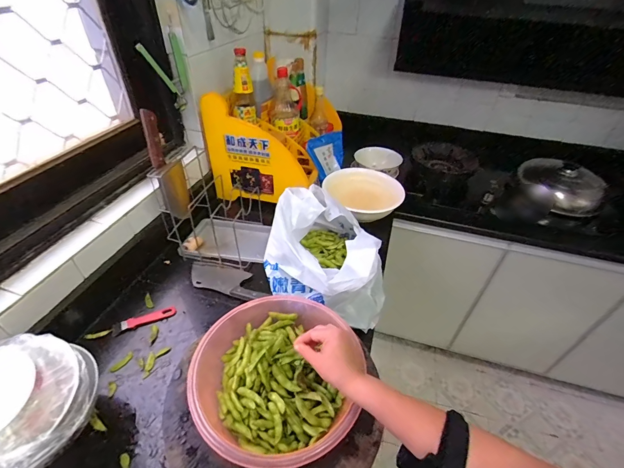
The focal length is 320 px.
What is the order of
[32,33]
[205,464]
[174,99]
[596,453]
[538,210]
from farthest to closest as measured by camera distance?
[596,453]
[538,210]
[174,99]
[32,33]
[205,464]

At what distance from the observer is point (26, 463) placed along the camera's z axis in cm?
39.4

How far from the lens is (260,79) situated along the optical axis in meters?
1.028

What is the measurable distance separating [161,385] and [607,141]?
216.5 cm

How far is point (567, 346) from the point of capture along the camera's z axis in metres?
1.346

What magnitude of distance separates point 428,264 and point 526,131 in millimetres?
817

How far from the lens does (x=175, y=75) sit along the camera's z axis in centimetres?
84.9

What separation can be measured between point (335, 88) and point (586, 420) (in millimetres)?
1869

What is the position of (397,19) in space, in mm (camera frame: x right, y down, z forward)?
(321, -806, 1190)

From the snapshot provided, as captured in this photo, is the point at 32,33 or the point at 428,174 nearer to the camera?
the point at 32,33

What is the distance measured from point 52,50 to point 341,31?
1.031m

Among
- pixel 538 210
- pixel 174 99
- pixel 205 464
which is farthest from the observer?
pixel 538 210

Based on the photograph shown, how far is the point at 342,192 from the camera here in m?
1.038

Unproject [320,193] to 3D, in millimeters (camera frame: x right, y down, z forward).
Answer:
(23, -105, 827)

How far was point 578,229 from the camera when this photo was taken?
115.6cm

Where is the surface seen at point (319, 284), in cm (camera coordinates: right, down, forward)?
(1.4, 9.6, 60.4)

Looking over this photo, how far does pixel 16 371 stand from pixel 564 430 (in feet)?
6.048

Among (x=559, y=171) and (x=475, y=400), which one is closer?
(x=559, y=171)

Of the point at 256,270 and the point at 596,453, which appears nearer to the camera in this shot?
the point at 256,270

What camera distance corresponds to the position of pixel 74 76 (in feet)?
2.582

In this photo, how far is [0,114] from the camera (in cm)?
66.0

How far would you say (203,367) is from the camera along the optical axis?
0.535 meters

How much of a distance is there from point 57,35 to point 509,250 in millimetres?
1420
